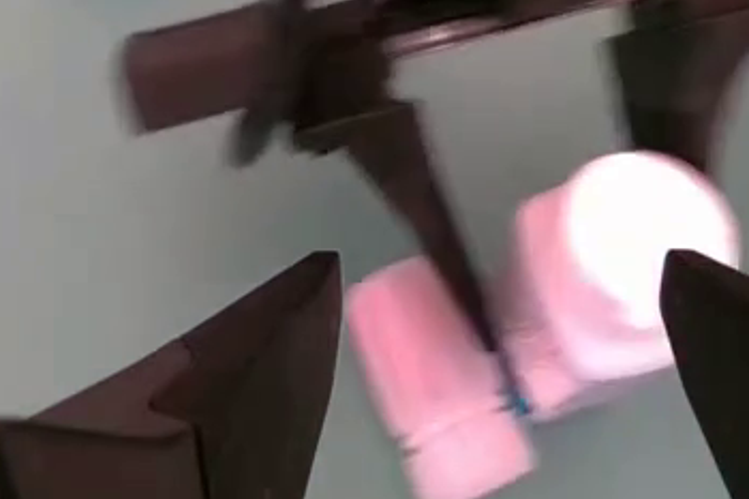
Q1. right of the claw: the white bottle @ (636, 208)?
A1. Yes.

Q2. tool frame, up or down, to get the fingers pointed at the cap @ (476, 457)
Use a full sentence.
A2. To aim directly at the cap @ (476, 457), the end effector must shift, in its own frame, down.

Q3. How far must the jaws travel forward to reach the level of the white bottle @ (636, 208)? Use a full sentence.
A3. Projected onto the approach axis, the distance from the fingertips to the white bottle @ (636, 208) comes to 43 millimeters.

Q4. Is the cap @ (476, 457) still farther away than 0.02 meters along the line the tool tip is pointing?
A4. Yes.

